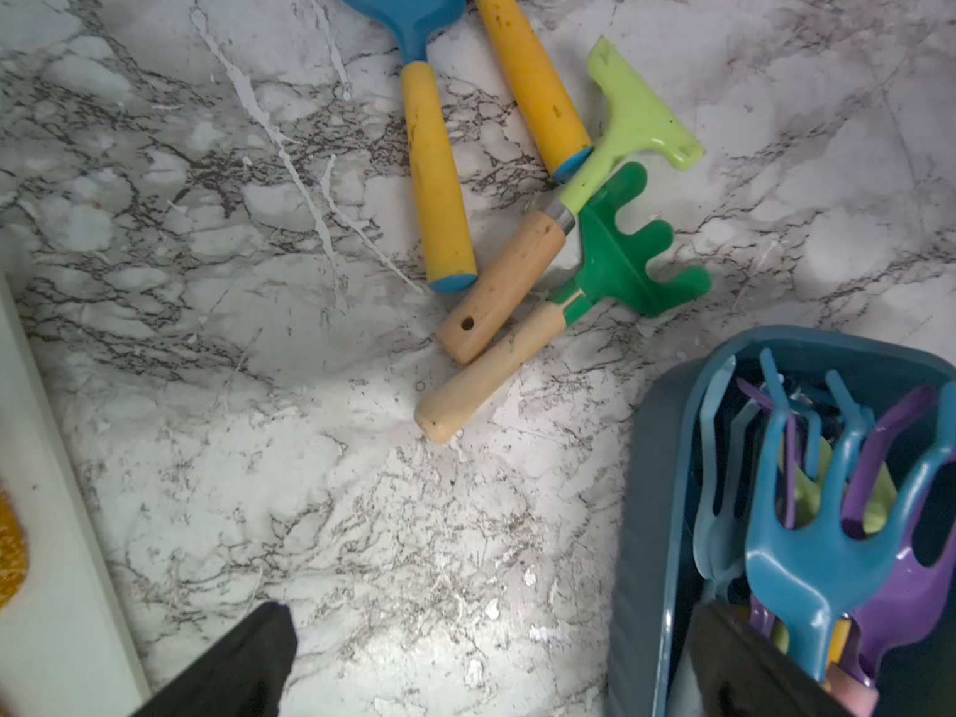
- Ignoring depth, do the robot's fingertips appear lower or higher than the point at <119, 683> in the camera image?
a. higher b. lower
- a. higher
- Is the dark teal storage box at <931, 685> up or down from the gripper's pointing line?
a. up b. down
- b. down
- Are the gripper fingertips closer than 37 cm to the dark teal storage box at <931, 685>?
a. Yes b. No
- a. Yes
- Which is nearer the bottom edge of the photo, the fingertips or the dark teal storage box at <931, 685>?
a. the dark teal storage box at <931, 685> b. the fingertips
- a. the dark teal storage box at <931, 685>
